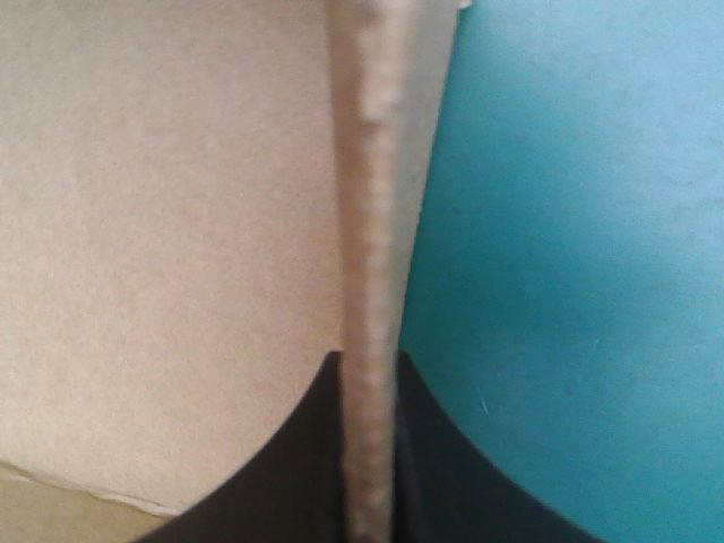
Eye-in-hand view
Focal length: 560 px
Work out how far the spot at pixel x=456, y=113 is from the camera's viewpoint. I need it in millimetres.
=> Approximately 143 millimetres.
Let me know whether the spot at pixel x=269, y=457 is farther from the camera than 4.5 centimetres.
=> Yes.
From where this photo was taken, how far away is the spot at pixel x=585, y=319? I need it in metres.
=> Approximately 0.146 metres.
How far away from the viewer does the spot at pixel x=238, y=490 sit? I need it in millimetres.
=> Approximately 70 millimetres.
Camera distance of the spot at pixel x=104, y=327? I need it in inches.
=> Approximately 7.0 inches.
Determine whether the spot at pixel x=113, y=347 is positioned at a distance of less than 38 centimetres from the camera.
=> Yes.
